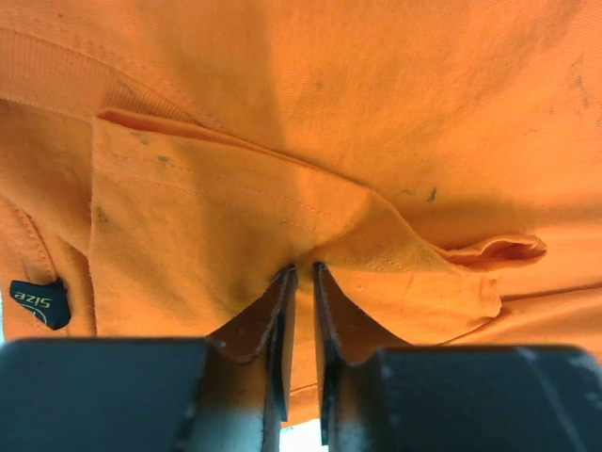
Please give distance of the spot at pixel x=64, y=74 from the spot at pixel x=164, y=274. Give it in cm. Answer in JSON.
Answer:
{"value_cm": 6.8}
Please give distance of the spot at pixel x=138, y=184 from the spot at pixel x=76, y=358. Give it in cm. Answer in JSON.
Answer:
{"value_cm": 9.0}
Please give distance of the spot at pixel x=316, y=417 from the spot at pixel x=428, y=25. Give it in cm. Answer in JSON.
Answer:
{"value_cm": 20.5}
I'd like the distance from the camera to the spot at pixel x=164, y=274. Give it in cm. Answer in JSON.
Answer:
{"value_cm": 13.2}
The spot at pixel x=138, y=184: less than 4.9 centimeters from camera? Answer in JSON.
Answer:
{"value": false}
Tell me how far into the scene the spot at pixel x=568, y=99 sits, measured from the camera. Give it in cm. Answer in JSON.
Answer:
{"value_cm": 12.0}
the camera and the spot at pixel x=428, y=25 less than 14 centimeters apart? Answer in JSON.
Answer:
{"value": true}
